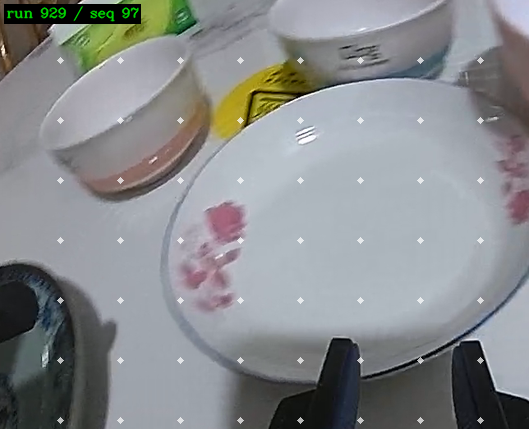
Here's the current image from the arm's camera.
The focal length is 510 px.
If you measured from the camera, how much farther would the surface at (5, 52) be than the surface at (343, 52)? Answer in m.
1.154 metres
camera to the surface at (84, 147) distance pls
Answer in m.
0.276 metres
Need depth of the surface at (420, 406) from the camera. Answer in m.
0.166 metres
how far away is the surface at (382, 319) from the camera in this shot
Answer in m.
0.193 metres
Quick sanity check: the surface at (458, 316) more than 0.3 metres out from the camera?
No
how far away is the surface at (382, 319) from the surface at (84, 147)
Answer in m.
0.189 metres
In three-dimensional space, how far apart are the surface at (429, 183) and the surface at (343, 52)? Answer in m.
0.083 metres
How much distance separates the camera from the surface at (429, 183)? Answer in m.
0.229 metres
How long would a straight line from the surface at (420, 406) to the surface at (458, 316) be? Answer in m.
0.037 metres
